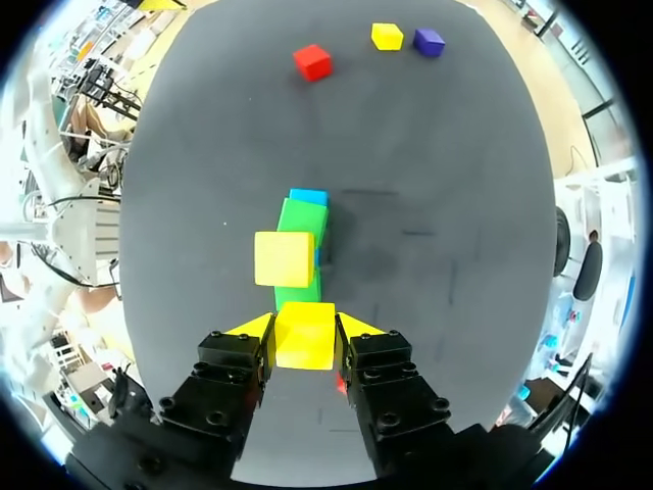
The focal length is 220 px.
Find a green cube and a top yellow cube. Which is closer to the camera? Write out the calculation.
Green cube: at (300, 216), depth ≈ 14.4 cm
Top yellow cube: at (284, 254), depth ≈ 11.5 cm
Compare the depths: 11.5 < 14.4
Closer to the camera: top yellow cube
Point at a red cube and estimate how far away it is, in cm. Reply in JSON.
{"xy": [311, 58], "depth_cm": 17.0}
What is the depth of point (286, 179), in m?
0.205
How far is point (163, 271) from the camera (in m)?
0.229
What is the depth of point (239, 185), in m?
0.212
